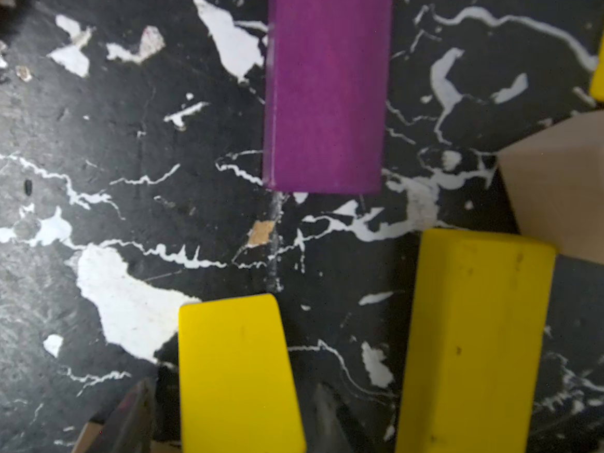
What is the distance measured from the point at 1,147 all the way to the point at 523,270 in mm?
141

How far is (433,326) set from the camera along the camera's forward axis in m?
0.106

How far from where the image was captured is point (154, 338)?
0.317ft

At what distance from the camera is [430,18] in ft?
0.337

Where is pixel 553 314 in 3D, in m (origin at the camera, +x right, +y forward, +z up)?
(0.076, 0.129, -0.025)

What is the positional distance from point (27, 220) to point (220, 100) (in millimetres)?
61

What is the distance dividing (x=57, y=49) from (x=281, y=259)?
8.1 cm

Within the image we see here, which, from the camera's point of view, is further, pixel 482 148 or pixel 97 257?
pixel 482 148

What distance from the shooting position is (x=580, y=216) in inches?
3.89

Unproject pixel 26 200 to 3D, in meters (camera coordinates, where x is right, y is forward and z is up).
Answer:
(-0.074, 0.082, 0.006)

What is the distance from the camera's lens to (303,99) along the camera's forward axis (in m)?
0.082

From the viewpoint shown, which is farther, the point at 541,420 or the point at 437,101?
the point at 541,420

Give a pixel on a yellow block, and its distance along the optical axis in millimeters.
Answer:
(238, 356), 88 millimeters

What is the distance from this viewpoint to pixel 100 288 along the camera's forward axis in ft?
0.296

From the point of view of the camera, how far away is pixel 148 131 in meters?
0.087

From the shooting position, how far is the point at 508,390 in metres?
0.110

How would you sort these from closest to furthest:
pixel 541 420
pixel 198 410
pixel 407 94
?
pixel 198 410
pixel 407 94
pixel 541 420

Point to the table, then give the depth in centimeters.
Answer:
[9, 222], 8.1 centimeters

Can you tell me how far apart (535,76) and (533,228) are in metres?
0.041
